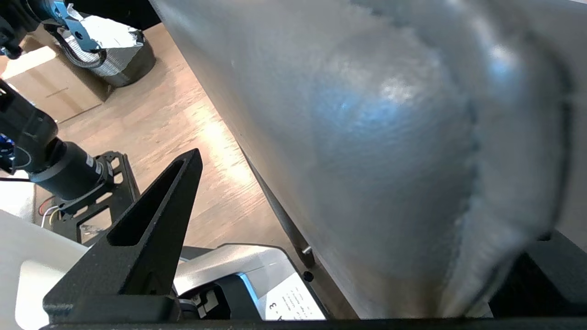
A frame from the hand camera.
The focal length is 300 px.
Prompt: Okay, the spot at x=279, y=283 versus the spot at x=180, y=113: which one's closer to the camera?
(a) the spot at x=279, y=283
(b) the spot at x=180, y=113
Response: a

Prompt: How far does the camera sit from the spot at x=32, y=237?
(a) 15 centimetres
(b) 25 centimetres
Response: b

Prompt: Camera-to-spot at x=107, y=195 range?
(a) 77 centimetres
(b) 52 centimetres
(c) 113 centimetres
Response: b

